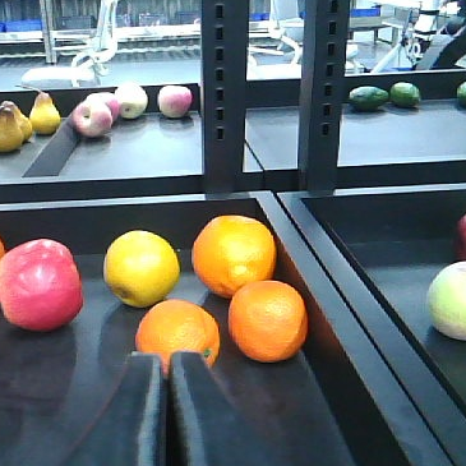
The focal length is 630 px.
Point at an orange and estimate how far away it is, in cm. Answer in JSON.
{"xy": [176, 333], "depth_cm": 53.6}
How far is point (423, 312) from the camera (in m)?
0.667
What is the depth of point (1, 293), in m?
0.616
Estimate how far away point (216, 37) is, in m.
0.762
